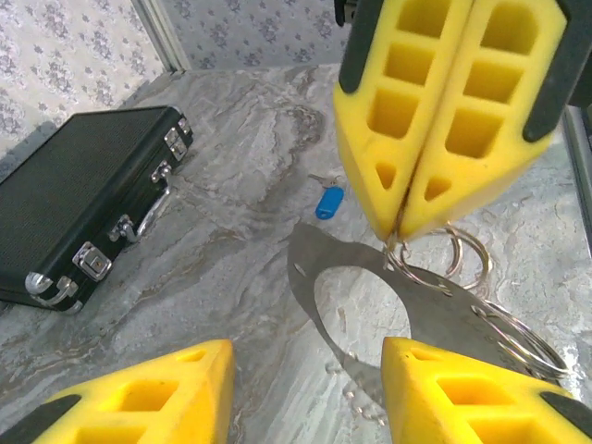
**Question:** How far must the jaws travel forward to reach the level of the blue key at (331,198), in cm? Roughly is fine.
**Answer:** About 31 cm, forward only.

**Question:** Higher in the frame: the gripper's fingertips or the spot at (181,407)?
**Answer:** The gripper's fingertips are higher in the frame.

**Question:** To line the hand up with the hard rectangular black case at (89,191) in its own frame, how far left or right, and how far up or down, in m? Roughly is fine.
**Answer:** The gripper should go 0.24 m left and 0.07 m down.

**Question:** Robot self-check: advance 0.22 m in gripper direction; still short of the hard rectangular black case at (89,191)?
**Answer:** Yep

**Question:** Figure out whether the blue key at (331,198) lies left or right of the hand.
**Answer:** That's right.

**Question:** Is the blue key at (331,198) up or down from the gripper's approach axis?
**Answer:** In the tool frame, pointing straight at the blue key at (331,198) requires the gripper to move down.

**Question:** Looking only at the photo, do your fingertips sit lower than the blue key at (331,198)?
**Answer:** Yep.

